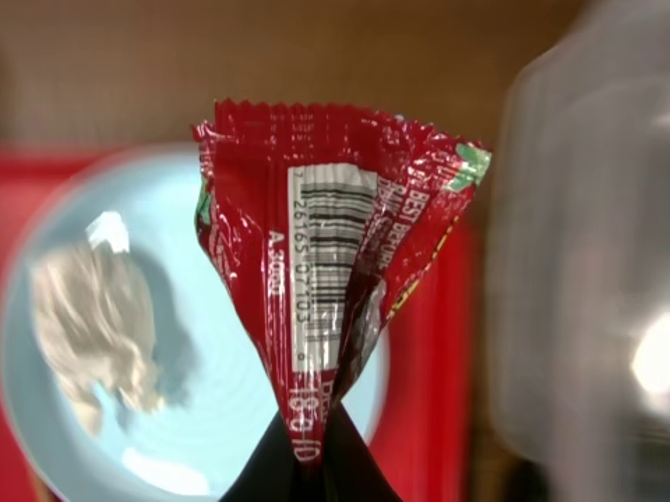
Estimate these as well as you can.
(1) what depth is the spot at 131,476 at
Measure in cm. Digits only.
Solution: 20.0
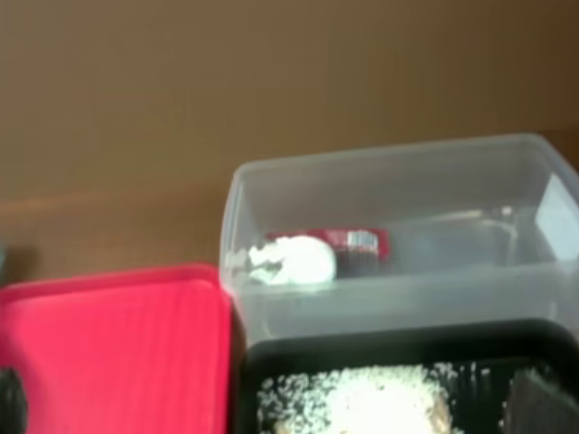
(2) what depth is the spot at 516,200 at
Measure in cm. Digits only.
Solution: 56.0
